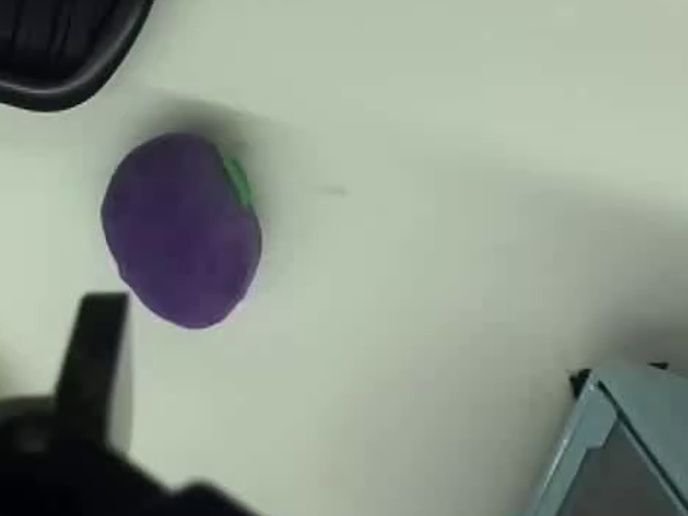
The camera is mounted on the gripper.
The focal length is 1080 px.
**Point x=58, y=250 is how far from the camera?**
51.1 cm

**quick q: point x=590, y=330 under 20 cm from the cam? Return a boolean.**
false

**Compute the depth of point x=643, y=41 in camera coordinates.**
49.8 cm

**What's the range from the camera to point x=196, y=363?**
53.1 cm

